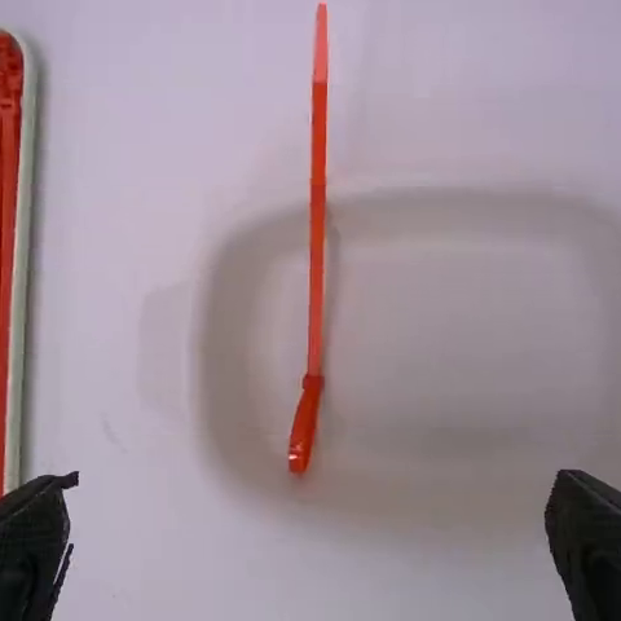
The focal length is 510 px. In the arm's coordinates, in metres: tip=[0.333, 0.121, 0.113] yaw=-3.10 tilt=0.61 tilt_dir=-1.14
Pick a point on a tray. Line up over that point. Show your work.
Tray: at (20, 337)
Spot straight below the gripper: (395, 424)
Error right in the image ≈ -0.209 m
Error up in the image ≈ 0.047 m
Image right, in the arm's axes = (cos(yaw), sin(yaw)) = (cos(-3.10), sin(-3.10)) = (-0.999, -0.042)
Image up, in the arm's axes = (-sin(yaw), cos(yaw)) = (0.042, -0.999)
Move = error right · image right + error up · image up = -0.209 · (-0.999, -0.042) + 0.047 · (0.042, -0.999) = (0.211, -0.038) m
New position = tip + move = (0.333, 0.121) + (0.211, -0.038) = (0.544, 0.083) m
Distance to move = √(0.211² + (-0.038)²) = 0.214 m
Lined up before the move (within 0.02 m)? 0.214 ≥ 0.02, so no
